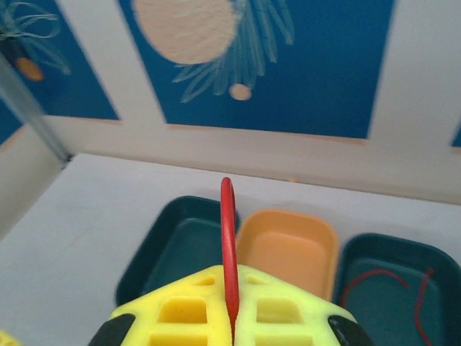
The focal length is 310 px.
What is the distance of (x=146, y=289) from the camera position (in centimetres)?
55.5

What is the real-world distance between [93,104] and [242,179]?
0.389m

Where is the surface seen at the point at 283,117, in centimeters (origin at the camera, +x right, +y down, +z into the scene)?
(9.9, -10.2, 56.4)

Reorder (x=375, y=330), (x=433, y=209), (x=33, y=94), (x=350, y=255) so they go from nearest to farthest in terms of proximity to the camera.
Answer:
(x=375, y=330), (x=350, y=255), (x=433, y=209), (x=33, y=94)

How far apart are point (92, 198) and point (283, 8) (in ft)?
1.955

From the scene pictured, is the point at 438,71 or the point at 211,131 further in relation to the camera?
the point at 211,131

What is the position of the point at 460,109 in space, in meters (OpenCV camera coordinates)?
(0.339, -0.095, 0.449)

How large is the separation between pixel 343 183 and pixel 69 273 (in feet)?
1.940

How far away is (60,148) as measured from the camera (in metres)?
0.875

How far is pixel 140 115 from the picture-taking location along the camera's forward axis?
0.683 metres

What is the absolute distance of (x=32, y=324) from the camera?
54.9 cm

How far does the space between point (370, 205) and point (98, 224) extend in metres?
0.580

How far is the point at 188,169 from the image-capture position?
2.455ft

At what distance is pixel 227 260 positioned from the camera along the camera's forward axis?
76 mm

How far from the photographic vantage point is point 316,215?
0.602 m

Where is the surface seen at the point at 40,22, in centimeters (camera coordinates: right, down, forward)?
(-36.4, -28.8, 57.3)

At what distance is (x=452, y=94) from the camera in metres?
0.436

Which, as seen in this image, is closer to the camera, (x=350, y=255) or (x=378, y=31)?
(x=378, y=31)

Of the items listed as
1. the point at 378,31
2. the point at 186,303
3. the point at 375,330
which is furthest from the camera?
the point at 375,330

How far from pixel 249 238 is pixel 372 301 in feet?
0.728

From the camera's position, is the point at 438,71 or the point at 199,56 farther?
the point at 199,56

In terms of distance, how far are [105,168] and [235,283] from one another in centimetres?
80.8

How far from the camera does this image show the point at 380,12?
0.389 metres
